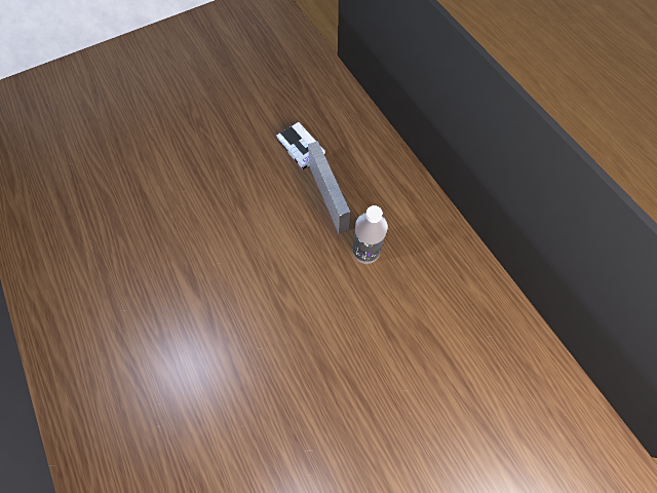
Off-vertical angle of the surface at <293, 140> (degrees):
90
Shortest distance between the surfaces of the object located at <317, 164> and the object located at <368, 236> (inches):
1.3
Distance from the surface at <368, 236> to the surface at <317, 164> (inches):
9.0
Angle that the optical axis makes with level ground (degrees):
67
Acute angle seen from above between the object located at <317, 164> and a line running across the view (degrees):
69
